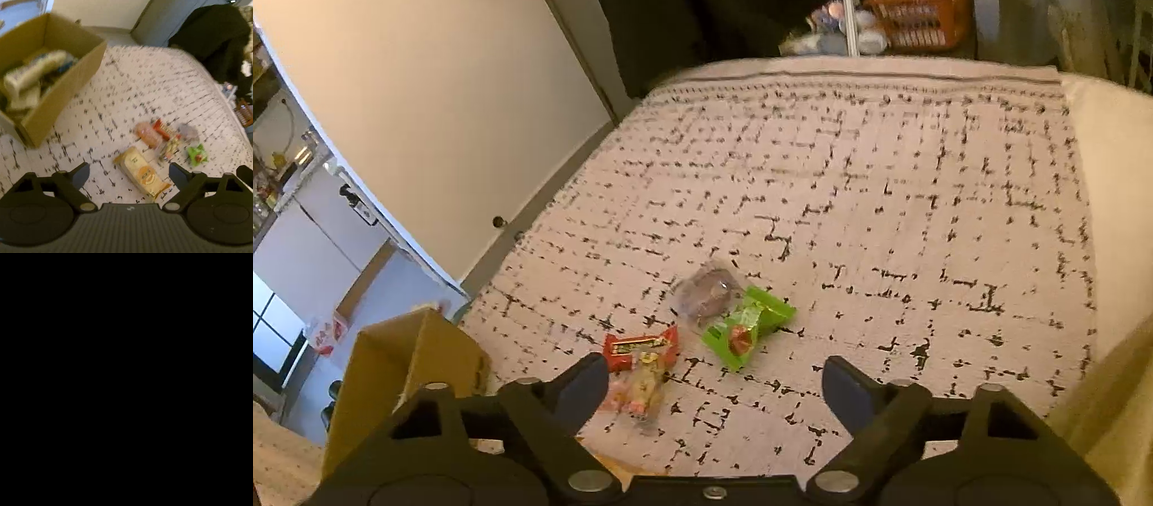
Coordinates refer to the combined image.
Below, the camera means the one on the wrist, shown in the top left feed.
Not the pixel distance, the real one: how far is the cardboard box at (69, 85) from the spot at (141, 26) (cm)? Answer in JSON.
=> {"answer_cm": 148.5}
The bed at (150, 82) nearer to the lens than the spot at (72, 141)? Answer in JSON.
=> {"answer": false}
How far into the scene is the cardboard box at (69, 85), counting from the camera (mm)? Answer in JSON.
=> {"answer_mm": 176}
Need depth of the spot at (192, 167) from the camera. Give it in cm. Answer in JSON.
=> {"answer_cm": 27.1}
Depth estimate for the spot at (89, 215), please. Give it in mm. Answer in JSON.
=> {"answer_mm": 52}
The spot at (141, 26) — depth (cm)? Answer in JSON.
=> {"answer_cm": 125.7}
